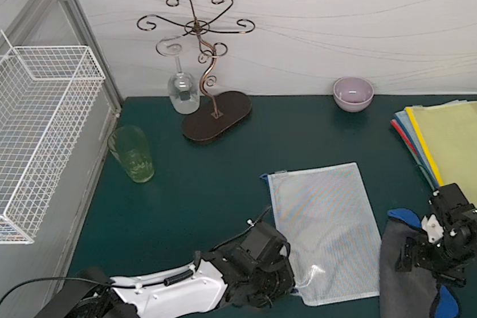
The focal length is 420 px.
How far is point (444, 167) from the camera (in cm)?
106.1
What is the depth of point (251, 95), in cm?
126.0
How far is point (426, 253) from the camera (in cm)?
81.1
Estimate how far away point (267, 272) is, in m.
0.75
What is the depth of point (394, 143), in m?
1.16
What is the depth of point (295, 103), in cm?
120.0
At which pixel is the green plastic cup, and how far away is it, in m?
(135, 159), 1.013 m
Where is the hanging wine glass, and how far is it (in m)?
(182, 96), 0.981 m
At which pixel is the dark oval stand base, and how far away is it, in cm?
(218, 116), 118.5 cm
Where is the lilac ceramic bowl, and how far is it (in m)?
(351, 95), 1.214 m
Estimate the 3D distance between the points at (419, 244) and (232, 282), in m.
0.38
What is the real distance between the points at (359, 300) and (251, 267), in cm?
29.4
